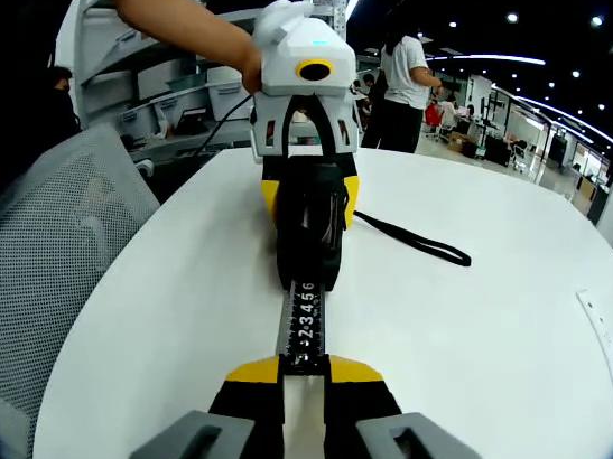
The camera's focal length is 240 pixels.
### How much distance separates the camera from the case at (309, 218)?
roughly 15.1 centimetres

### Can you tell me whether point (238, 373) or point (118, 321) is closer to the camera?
point (238, 373)

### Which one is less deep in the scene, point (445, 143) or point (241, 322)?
point (241, 322)

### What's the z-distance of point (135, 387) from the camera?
roughly 9.9 centimetres

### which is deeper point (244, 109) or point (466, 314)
point (244, 109)

